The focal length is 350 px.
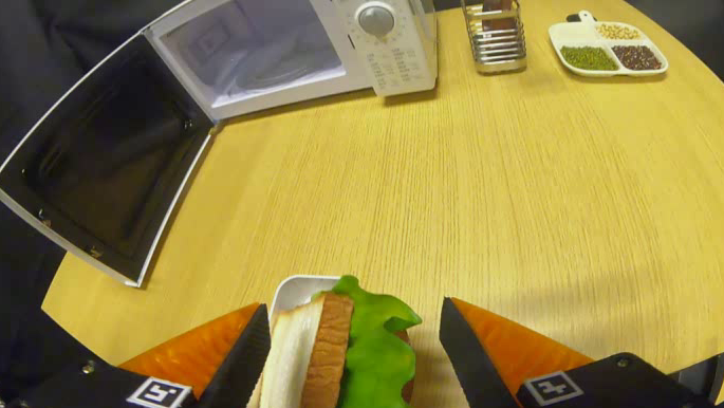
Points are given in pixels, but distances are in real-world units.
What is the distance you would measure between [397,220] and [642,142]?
284 mm

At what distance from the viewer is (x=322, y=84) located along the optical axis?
0.440m

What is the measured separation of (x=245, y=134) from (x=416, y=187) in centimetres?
30.0

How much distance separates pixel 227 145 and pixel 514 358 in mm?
496

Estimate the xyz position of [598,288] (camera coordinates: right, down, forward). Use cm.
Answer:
(18.2, 7.9, 20.8)

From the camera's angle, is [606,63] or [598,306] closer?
[598,306]

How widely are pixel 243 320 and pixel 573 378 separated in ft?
0.408

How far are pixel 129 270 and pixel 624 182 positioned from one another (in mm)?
553

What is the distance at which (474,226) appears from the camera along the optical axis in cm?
28.4

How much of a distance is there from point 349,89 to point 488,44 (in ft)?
0.670

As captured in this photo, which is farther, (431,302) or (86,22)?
(86,22)

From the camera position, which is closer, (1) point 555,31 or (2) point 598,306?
(2) point 598,306

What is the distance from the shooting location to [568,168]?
283 mm

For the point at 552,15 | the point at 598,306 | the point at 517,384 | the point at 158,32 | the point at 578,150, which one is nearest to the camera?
the point at 517,384

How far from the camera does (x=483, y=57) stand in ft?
1.274

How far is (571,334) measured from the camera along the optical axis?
0.196 metres

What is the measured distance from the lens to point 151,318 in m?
0.323

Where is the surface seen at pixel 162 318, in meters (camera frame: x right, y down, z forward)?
(-0.225, 0.156, 0.320)

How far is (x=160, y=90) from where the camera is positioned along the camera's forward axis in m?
0.415

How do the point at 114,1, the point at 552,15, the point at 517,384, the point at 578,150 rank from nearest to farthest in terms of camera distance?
1. the point at 517,384
2. the point at 578,150
3. the point at 552,15
4. the point at 114,1

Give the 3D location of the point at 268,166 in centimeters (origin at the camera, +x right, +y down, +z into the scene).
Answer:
(-12.0, -5.4, 42.2)

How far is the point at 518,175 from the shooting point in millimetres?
299

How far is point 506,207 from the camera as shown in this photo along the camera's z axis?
28.4 centimetres
